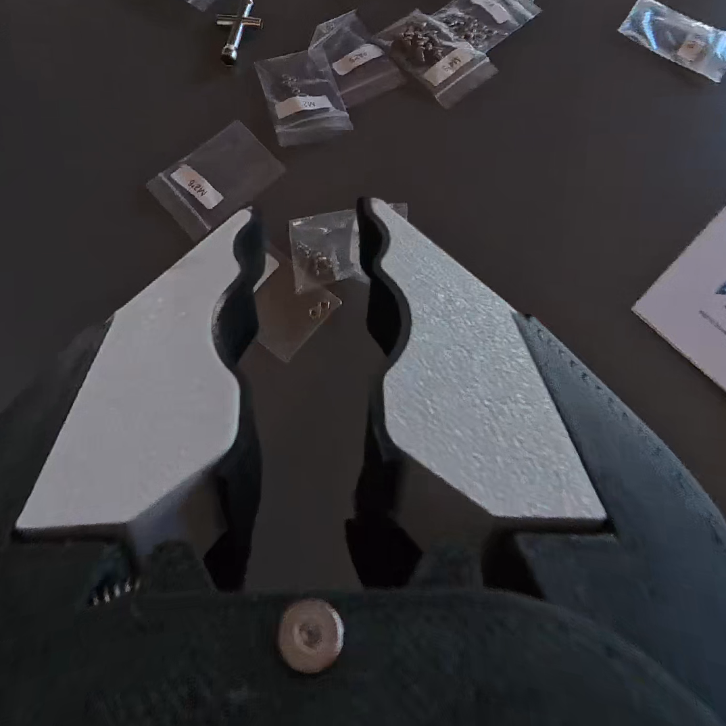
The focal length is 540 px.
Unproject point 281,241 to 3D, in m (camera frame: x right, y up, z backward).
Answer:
(-0.041, 0.061, -0.258)

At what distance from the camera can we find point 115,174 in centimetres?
25.5

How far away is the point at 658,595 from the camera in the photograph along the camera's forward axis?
65 mm

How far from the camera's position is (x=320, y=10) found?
288 mm

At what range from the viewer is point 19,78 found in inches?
10.20

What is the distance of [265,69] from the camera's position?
27.6 cm

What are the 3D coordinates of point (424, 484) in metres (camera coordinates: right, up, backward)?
(0.007, -0.014, -0.074)

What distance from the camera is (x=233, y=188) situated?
0.260 meters

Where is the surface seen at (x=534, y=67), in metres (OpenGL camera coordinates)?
(0.098, 0.172, -0.295)

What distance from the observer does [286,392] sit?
9.64 inches

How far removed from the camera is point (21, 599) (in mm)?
60

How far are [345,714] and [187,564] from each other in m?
0.022

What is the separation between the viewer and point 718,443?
0.860 ft
